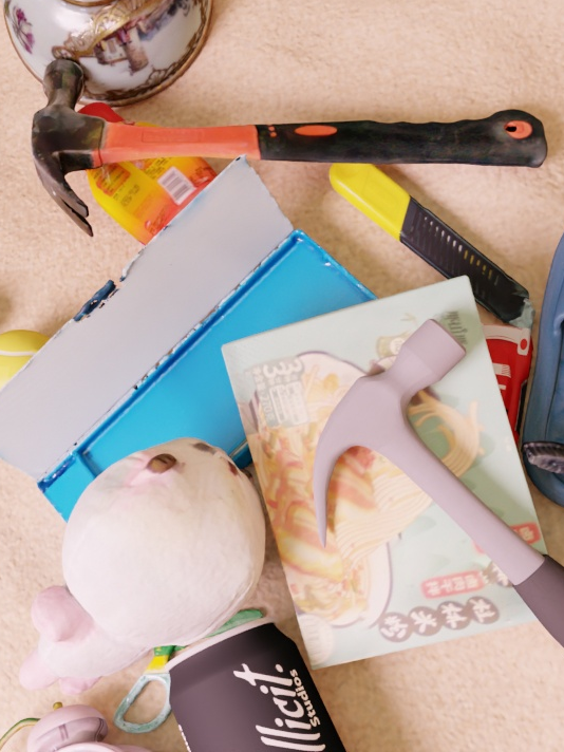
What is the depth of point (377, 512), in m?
0.531
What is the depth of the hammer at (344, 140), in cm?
63.4
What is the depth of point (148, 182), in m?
0.661
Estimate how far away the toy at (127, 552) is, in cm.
54.9
